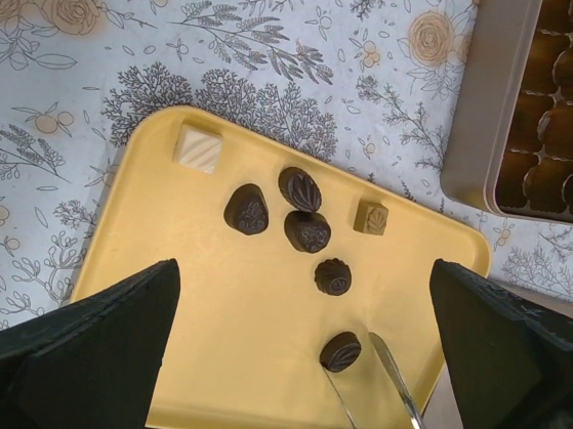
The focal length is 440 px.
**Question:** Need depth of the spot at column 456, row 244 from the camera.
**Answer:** 14.6in

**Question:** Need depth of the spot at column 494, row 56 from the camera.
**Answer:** 12.1in

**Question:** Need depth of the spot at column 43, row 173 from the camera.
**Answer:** 10.7in

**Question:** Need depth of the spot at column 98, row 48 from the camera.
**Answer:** 10.4in

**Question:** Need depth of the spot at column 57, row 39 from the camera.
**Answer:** 10.2in

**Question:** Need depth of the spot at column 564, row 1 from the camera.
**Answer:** 11.8in

